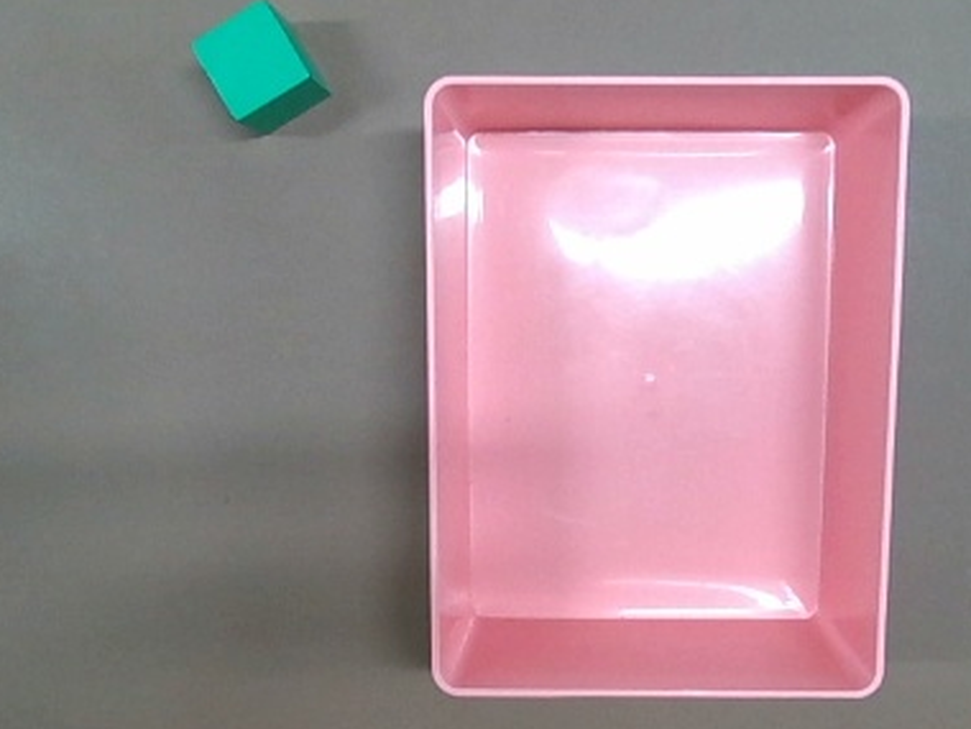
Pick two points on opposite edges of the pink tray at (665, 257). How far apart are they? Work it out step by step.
Real size ≈ 32.6 cm
Opposite edges: (668, 80), (668, 694)
Size in the image = 694 - 80 = 614 px
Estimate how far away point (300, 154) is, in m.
0.591
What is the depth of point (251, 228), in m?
0.597
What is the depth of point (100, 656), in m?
0.637
